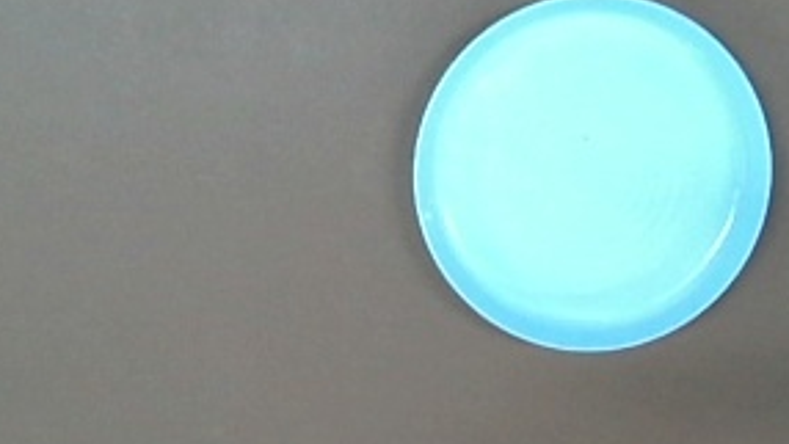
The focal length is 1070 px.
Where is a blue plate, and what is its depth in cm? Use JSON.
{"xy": [591, 172], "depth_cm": 57.0}
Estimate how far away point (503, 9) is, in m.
0.556
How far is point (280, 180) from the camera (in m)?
0.583
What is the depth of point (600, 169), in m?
0.569
